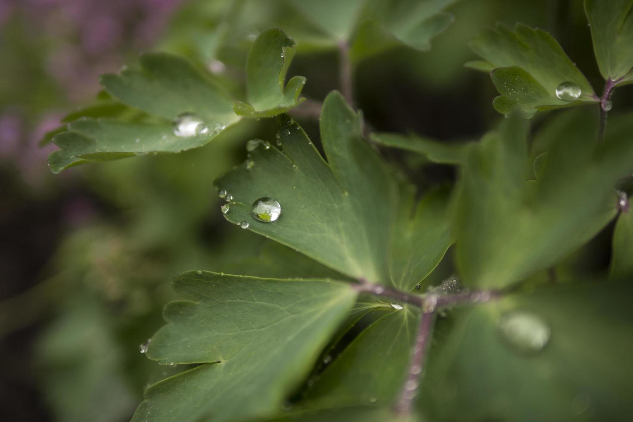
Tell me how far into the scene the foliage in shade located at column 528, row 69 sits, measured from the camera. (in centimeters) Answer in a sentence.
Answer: Looking through the camera, the foliage in shade located at column 528, row 69 is about 7.3 centimeters away.
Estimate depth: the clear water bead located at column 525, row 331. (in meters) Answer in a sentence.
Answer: The camera sees the clear water bead located at column 525, row 331 at a depth of 0.057 meters.
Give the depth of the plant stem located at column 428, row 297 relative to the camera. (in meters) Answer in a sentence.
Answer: The estimated depth of the plant stem located at column 428, row 297 from the camera is 0.061 meters.
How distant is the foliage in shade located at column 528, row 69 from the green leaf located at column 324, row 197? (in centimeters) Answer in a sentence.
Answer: The green leaf located at column 324, row 197 and the foliage in shade located at column 528, row 69 are 2.9 centimeters apart.
